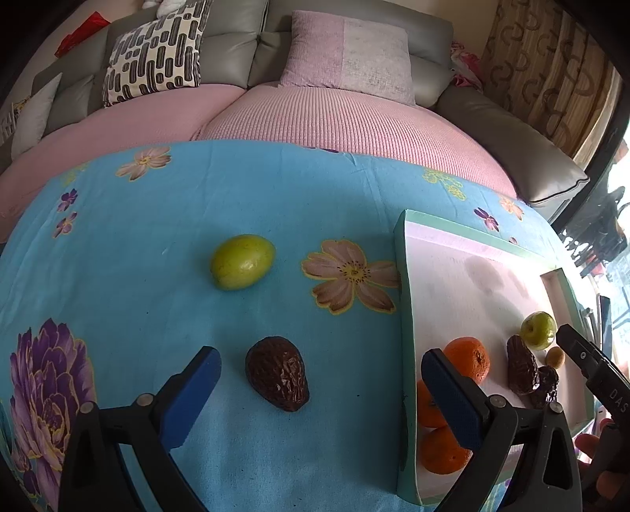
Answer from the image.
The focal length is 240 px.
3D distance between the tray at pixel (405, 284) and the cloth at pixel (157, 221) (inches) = 9.0
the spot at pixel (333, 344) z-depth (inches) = 6.3
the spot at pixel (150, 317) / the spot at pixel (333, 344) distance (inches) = 5.3
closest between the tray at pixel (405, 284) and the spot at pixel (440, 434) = spot at pixel (440, 434)
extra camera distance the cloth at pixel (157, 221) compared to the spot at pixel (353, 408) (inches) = 2.2
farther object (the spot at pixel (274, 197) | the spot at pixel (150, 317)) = spot at pixel (274, 197)
